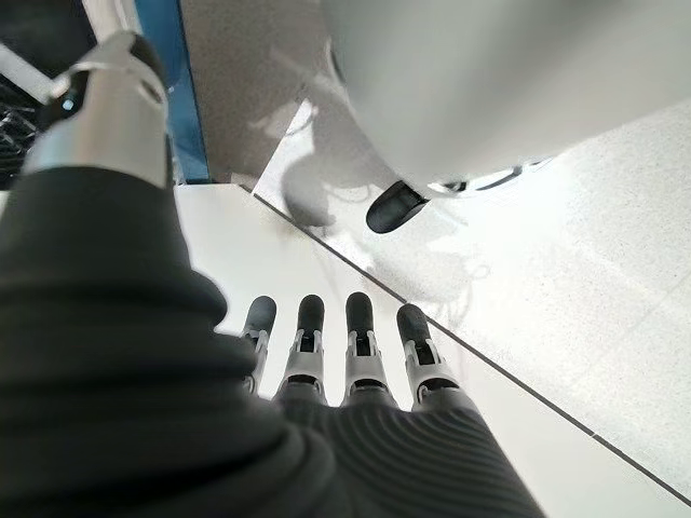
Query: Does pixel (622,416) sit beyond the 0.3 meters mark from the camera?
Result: Yes
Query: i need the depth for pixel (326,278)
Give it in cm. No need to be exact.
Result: 49 centimeters
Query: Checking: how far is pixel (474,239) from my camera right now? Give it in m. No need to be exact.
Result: 0.62 meters
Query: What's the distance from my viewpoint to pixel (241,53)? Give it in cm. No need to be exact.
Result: 65 centimeters
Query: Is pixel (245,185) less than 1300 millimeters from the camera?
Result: Yes
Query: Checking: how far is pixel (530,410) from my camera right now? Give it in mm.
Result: 510 millimeters
